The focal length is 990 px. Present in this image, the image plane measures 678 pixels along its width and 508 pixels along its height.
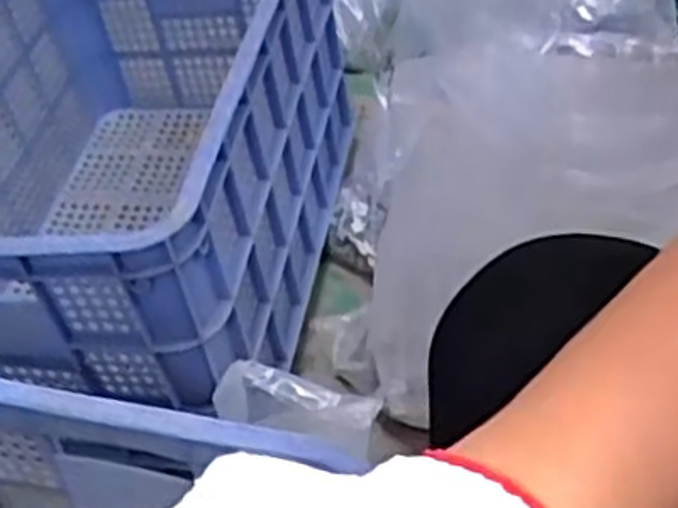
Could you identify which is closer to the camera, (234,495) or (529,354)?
(234,495)

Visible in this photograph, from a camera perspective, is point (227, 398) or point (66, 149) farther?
point (66, 149)

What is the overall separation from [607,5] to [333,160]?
1.054 feet

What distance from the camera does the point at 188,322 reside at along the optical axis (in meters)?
0.716

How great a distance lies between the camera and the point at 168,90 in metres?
1.178

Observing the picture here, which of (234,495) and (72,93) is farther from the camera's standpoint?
(72,93)

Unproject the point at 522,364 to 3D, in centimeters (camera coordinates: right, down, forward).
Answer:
(8.4, 5.1, 46.0)

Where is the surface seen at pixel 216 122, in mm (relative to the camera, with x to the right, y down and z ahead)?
(-91, -97, 726)

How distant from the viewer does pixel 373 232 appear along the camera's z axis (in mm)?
1039

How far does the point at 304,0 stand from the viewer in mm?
952

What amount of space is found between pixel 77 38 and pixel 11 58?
0.109m

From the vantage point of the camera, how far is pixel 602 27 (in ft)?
3.377

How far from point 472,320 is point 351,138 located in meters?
0.725

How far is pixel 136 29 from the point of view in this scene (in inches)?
44.40

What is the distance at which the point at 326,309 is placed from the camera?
1.025 meters

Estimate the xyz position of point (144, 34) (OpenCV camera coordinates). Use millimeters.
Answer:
(-225, -254, 1133)

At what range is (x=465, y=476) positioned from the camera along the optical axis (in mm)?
269

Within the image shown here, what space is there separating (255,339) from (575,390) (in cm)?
52.6

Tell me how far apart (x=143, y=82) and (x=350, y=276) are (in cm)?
36.0

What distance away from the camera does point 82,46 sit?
1125 millimetres

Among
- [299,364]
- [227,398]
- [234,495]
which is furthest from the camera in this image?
[299,364]

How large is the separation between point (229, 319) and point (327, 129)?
35.9cm

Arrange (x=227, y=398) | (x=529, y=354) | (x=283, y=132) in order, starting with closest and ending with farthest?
1. (x=529, y=354)
2. (x=227, y=398)
3. (x=283, y=132)
